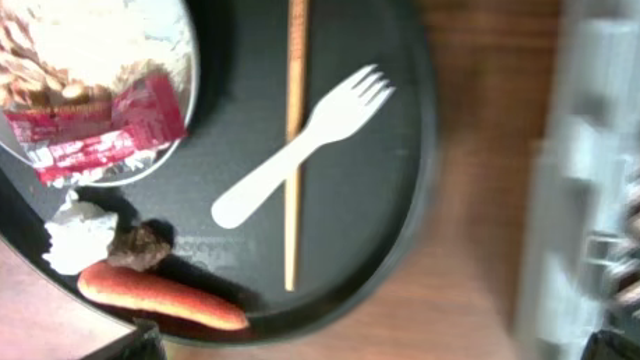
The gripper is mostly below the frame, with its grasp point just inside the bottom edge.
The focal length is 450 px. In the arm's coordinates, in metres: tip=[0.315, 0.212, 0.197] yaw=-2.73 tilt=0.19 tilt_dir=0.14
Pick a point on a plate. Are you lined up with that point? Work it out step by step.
Plate: pixel (368, 175)
Spot straight below the gripper: (435, 132)
Offset right in the picture ≈ -0.043 m
Offset up in the picture ≈ -0.035 m
Picture right, in the arm's axes = (cos(yaw), sin(yaw)) = (cos(-2.73), sin(-2.73)) = (-0.916, -0.400)
Picture up, in the arm's axes = (-sin(yaw), cos(yaw)) = (0.400, -0.916)
Move = offset right · picture right + offset up · picture up = -0.043 · (-0.916, -0.400) + (-0.035) · (0.400, -0.916) = (0.025, 0.049) m
Target = tip + move = (0.315, 0.212) + (0.025, 0.049) = (0.340, 0.261) m
Distance to move = √(0.025² + 0.049²) = 0.055 m
Lined up (within 0.02 m)? 0.055 ≥ 0.02, so no
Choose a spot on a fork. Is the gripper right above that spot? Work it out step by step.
Fork: pixel (356, 98)
Spot straight below the gripper: (435, 132)
Offset right in the picture ≈ -0.049 m
Offset up in the picture ≈ 0.016 m
Picture right, in the arm's axes = (cos(yaw), sin(yaw)) = (cos(-2.73), sin(-2.73)) = (-0.916, -0.400)
Picture up, in the arm's axes = (-sin(yaw), cos(yaw)) = (0.400, -0.916)
Move = offset right · picture right + offset up · picture up = -0.049 · (-0.916, -0.400) + 0.016 · (0.400, -0.916) = (0.051, 0.005) m
Target = tip + move = (0.315, 0.212) + (0.051, 0.005) = (0.366, 0.217) m
Distance to move = √(0.051² + 0.005²) = 0.051 m
Lined up (within 0.02 m)? 0.051 ≥ 0.02, so no
